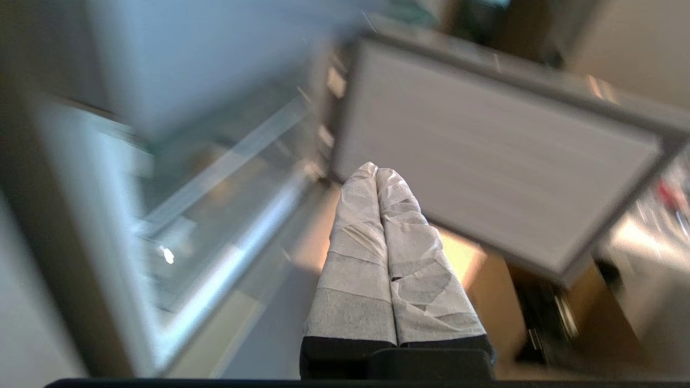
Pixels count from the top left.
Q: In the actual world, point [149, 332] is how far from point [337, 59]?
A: 51.1 centimetres
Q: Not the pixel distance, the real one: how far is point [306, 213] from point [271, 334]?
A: Straight line: 27.0 centimetres.
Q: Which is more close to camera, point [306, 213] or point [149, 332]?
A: Point [149, 332] is closer to the camera.
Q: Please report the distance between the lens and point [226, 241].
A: I'd say 57.9 centimetres.
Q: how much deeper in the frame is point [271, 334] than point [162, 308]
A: 20.4 centimetres behind.
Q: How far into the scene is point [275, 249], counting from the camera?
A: Roughly 69.4 centimetres.
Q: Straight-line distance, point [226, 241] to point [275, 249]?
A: Close to 13.2 centimetres.
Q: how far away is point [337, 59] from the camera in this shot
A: I'd say 63.1 centimetres.
